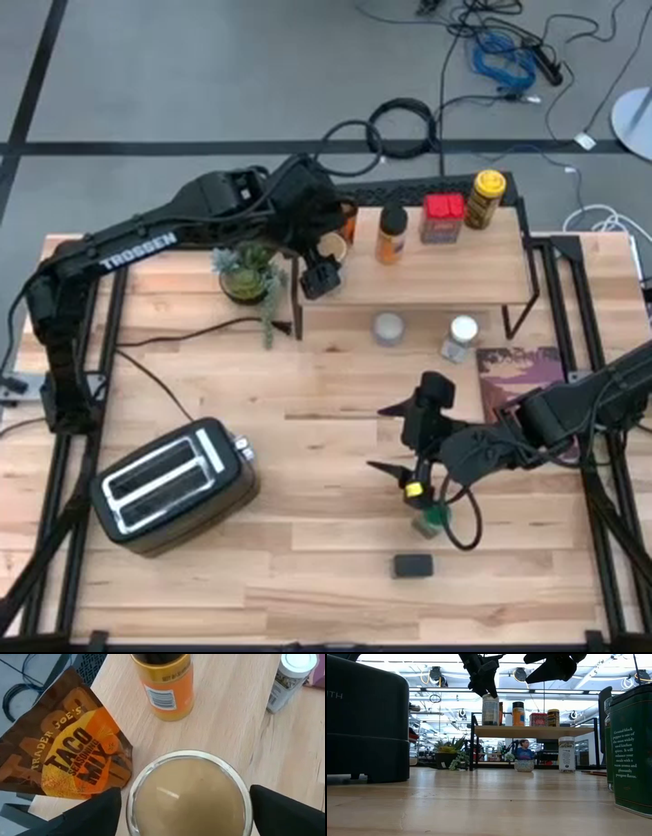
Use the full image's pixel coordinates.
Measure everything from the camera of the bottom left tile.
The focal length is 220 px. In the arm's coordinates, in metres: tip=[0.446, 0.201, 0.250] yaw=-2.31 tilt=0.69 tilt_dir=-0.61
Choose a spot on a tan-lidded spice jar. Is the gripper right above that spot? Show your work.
Tan-lidded spice jar: at (188, 811)
Going straight down, the gripper lands at: (188, 796)
Offset right in the picture ≈ 0.000 m
Offset up in the picture ≈ -0.009 m
Picture right, in the arm's axes = (cos(yaw), sin(yaw)) = (cos(-2.31), sin(-2.31)) = (-0.674, -0.739)
Picture up, in the arm's axes = (-sin(yaw), cos(yaw)) = (0.739, -0.674)
Move = offset right × picture right + offset up × picture up = 0.000 × (-0.674, -0.739) + (-0.009) × (0.739, -0.674) = (-0.007, 0.006) m
Goal = tip + move = (0.446, 0.201) + (-0.007, 0.006) = (0.439, 0.207) m
Length of the move = √((-0.007)² + 0.006²) = 0.009 m
Lined up (within 0.02 m)? 0.009 < 0.02, so yes
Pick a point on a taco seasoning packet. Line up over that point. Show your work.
Taco seasoning packet: at (52, 750)
Going straight down, the gripper lands at: (188, 796)
Offset right in the picture ≈ -0.087 m
Offset up in the picture ≈ 0.033 m
Picture right, in the arm's axes = (cos(yaw), sin(yaw)) = (cos(-2.31), sin(-2.31)) = (-0.674, -0.739)
Picture up, in the arm's axes = (-sin(yaw), cos(yaw)) = (0.739, -0.674)
Move = offset right × picture right + offset up × picture up = -0.087 × (-0.674, -0.739) + 0.033 × (0.739, -0.674) = (0.083, 0.042) m
Goal = tip + move = (0.446, 0.201) + (0.083, 0.042) = (0.529, 0.243) m
Length of the move = √(0.083² + 0.042²) = 0.093 m
Already lined up (within 0.02 m)? 0.093 ≥ 0.02, so no
